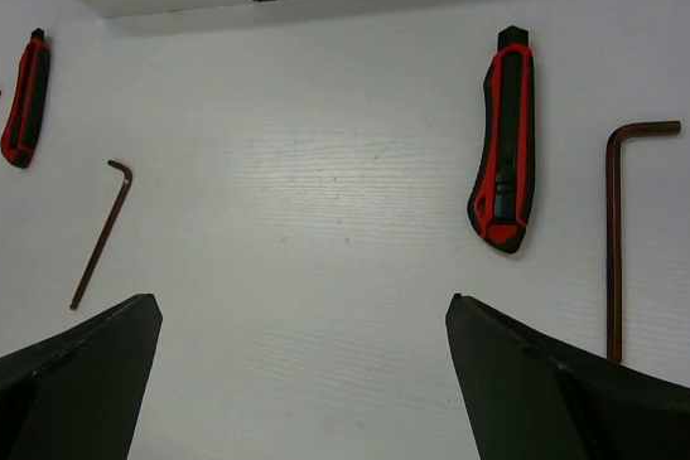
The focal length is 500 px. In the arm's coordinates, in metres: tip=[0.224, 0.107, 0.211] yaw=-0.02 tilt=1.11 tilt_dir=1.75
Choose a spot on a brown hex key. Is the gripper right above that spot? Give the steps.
Brown hex key: at (641, 130)
Where the gripper would land: (419, 327)
Gap right in the image ≈ 0.146 m
Gap up in the image ≈ 0.119 m
Image right, in the arm's axes = (cos(yaw), sin(yaw)) = (cos(-0.02), sin(-0.02)) = (1.000, -0.020)
Image up, in the arm's axes = (-sin(yaw), cos(yaw)) = (0.020, 1.000)
Move = gap right × image right + gap up × image up = 0.146 × (1.000, -0.020) + 0.119 × (0.020, 1.000) = (0.148, 0.116) m
New position = tip + move = (0.224, 0.107) + (0.148, 0.116) = (0.372, 0.223) m
Length of the move = √(0.148² + 0.116²) = 0.188 m
Lined up (within 0.02 m)? 0.188 ≥ 0.02, so no
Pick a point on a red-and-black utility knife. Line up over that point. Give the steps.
Red-and-black utility knife: at (501, 199)
Where the gripper would land: (419, 327)
Gap right in the image ≈ 0.059 m
Gap up in the image ≈ 0.079 m
Image right, in the arm's axes = (cos(yaw), sin(yaw)) = (cos(-0.02), sin(-0.02)) = (1.000, -0.020)
Image up, in the arm's axes = (-sin(yaw), cos(yaw)) = (0.020, 1.000)
Move = gap right × image right + gap up × image up = 0.059 × (1.000, -0.020) + 0.079 × (0.020, 1.000) = (0.061, 0.078) m
New position = tip + move = (0.224, 0.107) + (0.061, 0.078) = (0.285, 0.185) m
Length of the move = √(0.061² + 0.078²) = 0.099 m
Lined up already (within 0.02 m)? 0.099 ≥ 0.02, so no
